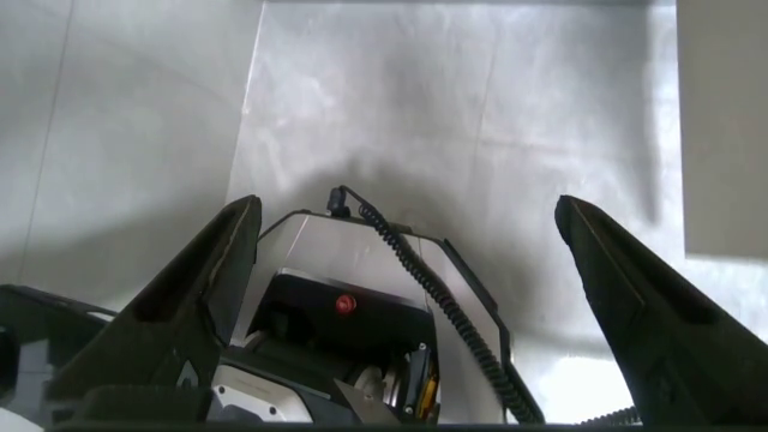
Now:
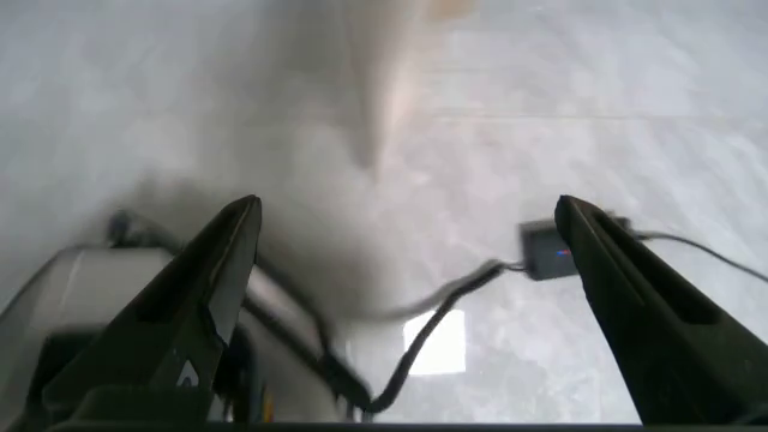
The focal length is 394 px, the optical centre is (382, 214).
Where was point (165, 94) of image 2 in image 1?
[447, 114]
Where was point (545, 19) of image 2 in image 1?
out of view
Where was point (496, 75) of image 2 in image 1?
out of view
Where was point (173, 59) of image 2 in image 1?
[462, 81]
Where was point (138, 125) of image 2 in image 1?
[418, 141]
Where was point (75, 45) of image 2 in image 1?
[377, 62]
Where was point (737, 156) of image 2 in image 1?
out of view
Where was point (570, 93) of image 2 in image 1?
out of view
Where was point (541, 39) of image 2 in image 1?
out of view
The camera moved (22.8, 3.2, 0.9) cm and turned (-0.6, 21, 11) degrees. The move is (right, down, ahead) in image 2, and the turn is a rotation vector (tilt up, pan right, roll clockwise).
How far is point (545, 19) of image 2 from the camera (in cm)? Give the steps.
In image 1: out of view, so can't triangulate
Depth: about 78.7 cm
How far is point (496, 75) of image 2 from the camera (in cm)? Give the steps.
In image 1: out of view, so can't triangulate
Depth: about 78.2 cm
